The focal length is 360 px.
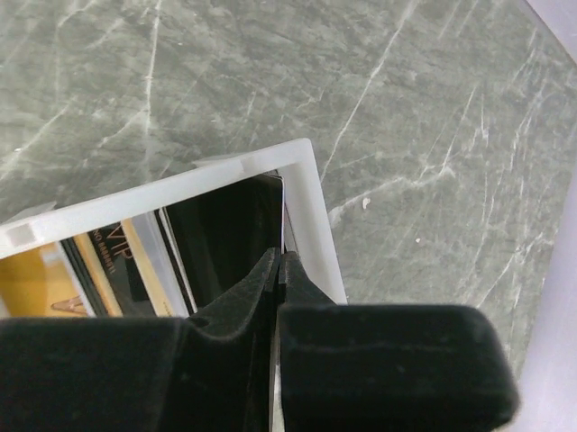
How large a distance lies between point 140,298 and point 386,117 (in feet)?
0.765

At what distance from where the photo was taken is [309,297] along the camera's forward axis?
92mm

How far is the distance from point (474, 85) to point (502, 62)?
5.4 cm

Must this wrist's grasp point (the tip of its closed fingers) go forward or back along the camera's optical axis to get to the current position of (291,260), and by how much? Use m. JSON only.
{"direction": "back", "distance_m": 0.022}

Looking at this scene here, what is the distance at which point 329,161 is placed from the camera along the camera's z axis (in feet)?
0.909

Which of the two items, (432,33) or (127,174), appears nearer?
(127,174)

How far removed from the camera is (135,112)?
0.674 ft

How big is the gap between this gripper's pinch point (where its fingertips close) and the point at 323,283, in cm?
5.6

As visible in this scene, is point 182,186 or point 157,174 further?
point 157,174

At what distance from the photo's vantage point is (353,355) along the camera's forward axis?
0.032 m

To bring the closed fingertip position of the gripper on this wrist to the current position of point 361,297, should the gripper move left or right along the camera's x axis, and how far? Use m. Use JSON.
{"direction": "right", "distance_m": 0.060}

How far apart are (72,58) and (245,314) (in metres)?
0.185

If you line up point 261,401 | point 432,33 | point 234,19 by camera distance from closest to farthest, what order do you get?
point 261,401 → point 234,19 → point 432,33

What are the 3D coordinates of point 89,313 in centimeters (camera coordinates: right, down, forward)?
(-11.1, 5.4, 18.9)

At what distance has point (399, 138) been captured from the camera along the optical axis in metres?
0.312

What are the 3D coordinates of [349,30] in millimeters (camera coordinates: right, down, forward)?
(42, -142, 273)

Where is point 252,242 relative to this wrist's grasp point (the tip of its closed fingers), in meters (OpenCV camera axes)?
(-0.022, 0.000, 0.058)

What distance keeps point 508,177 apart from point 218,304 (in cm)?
41.4

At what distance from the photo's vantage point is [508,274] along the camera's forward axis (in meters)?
0.427

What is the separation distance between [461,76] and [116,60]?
0.303 metres

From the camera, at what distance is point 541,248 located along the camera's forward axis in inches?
18.08

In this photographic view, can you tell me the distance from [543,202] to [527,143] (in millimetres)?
87

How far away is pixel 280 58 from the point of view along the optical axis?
24.7 centimetres

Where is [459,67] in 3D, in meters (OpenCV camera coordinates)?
(0.159, -0.141, 0.340)

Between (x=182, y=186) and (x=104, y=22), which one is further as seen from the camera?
(x=104, y=22)

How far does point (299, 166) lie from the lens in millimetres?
174

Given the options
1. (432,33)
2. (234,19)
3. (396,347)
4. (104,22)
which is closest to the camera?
(396,347)
